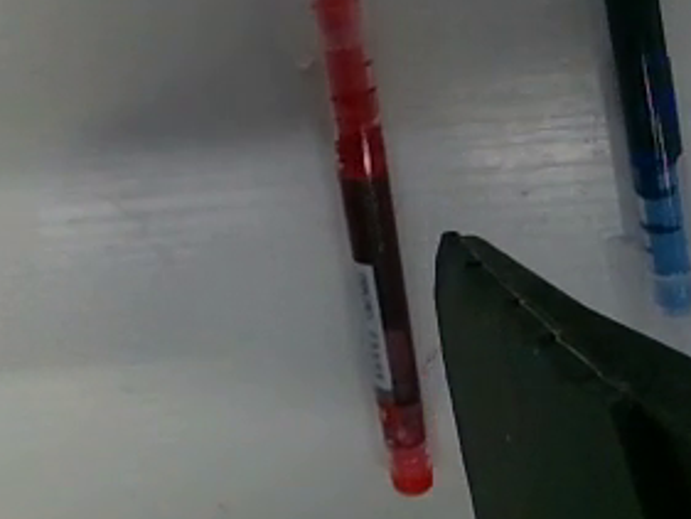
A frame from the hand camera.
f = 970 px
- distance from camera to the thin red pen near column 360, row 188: 186 millimeters
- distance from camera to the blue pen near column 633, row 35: 177 millimeters
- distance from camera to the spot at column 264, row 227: 191 millimeters
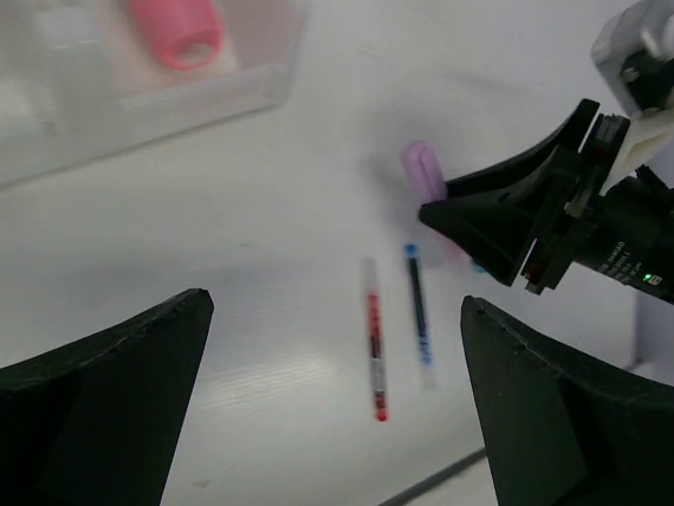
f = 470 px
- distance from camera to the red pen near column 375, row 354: 391 millimeters
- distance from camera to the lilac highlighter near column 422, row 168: 319 millimeters
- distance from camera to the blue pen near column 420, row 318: 420 millimeters
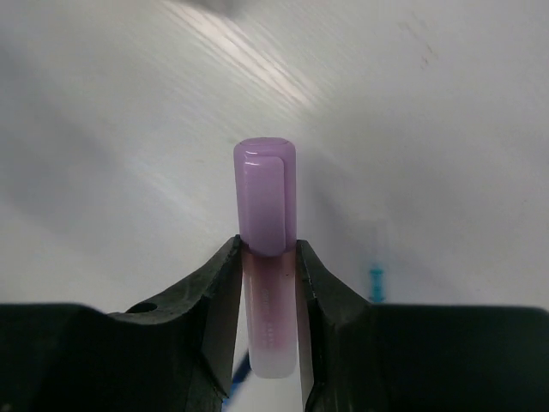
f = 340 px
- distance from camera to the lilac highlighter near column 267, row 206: 125 millimeters
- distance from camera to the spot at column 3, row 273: 227 millimeters
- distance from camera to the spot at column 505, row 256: 189 millimeters
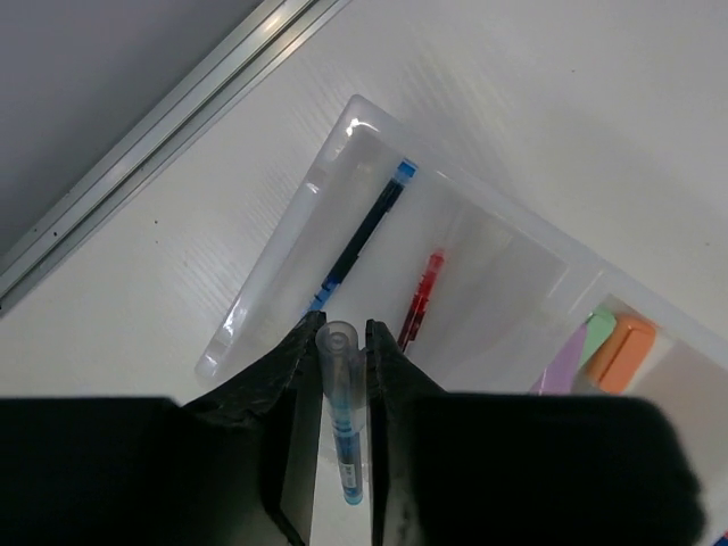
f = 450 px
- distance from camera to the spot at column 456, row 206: 252 millimeters
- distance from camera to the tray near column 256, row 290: 191 millimeters
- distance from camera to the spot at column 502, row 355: 192 millimeters
